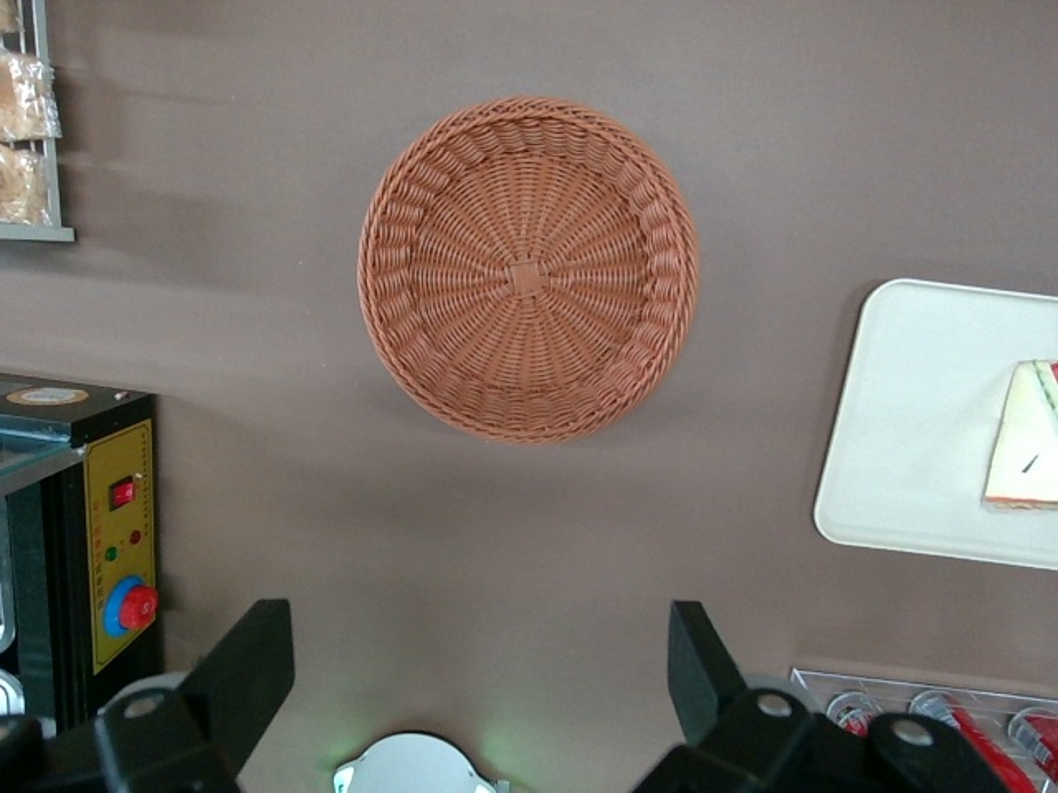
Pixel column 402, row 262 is 22 millimetres above the table.
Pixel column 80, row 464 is 114 millimetres above the table.
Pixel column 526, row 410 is 34 millimetres above the table.
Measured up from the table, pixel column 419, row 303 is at 15 millimetres.
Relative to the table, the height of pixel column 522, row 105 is 58 millimetres.
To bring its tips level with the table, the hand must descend 471 millimetres.
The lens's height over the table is 616 millimetres.
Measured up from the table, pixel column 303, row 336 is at 0 millimetres.
